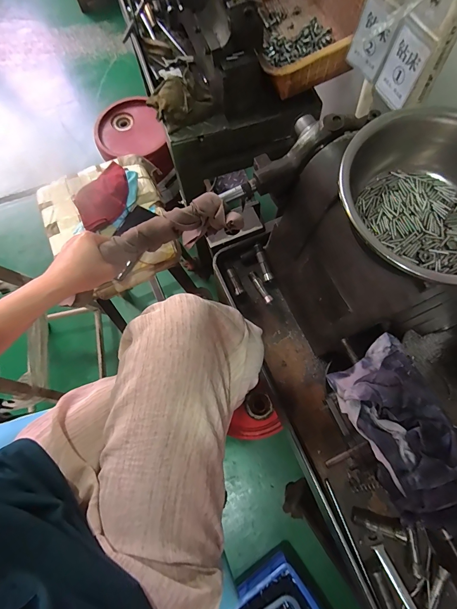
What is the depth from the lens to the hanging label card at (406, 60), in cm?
43.8
